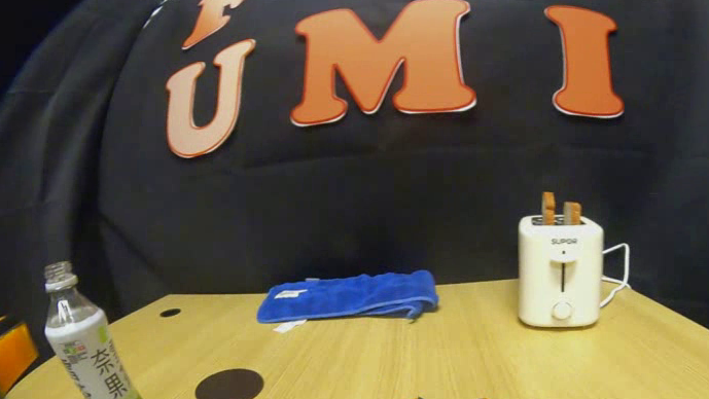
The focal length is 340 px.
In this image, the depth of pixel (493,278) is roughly 68.4 cm.
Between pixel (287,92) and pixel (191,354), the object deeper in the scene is pixel (287,92).
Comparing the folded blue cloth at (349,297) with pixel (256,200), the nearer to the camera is the folded blue cloth at (349,297).
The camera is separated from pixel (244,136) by 78.5 cm.
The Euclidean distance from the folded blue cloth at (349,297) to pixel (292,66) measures 61.7 cm.
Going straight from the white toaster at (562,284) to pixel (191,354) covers 62.8 cm.
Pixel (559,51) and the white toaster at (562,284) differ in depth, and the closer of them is the white toaster at (562,284).
